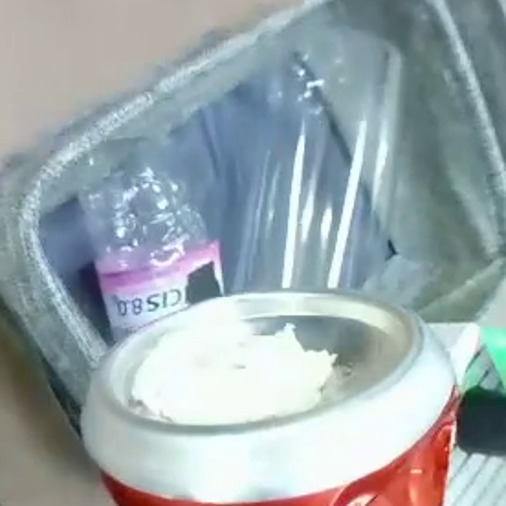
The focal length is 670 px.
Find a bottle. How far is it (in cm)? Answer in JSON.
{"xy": [158, 257], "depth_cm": 31.1}
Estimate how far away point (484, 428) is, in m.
0.697
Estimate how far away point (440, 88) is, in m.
0.381
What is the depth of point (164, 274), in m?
0.307
